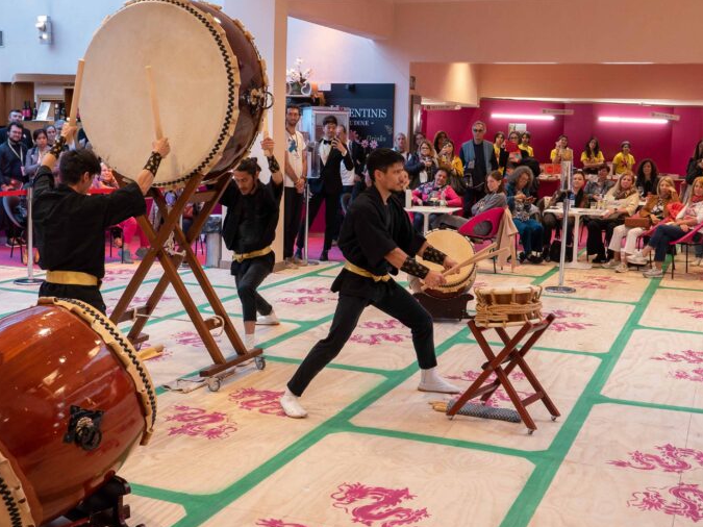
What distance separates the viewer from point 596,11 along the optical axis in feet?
39.3

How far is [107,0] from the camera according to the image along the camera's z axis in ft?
48.5

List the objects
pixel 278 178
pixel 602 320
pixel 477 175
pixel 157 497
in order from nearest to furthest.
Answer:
pixel 157 497, pixel 278 178, pixel 602 320, pixel 477 175

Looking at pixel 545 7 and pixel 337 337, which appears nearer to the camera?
pixel 337 337

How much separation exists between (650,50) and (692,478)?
8.74m

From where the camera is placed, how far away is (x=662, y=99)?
51.2ft

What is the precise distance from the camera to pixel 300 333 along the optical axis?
686 centimetres

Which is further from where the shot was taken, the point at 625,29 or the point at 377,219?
the point at 625,29

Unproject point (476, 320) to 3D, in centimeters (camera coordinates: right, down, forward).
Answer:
(63, 29, 466)

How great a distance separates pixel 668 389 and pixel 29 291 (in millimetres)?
5431

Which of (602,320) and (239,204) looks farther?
(602,320)

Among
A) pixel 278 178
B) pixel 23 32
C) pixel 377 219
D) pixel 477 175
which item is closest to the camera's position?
pixel 377 219

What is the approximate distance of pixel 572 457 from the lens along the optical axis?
439 centimetres

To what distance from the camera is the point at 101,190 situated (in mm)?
10486

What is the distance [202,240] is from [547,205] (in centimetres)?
434

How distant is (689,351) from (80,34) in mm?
11666

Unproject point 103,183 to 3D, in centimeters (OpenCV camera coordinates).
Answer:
(-307, -99, 1147)

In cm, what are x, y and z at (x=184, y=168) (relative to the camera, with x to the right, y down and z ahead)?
(-87, -50, 484)

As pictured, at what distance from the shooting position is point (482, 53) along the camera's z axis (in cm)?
1267

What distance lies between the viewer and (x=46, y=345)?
308 cm

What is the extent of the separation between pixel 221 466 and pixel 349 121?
31.3 feet

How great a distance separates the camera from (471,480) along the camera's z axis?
13.3ft

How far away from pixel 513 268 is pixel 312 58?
500 centimetres
